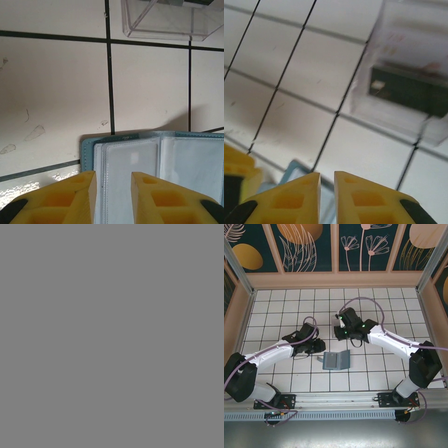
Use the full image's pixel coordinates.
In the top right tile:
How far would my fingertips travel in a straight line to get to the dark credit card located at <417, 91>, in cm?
13.7 cm.
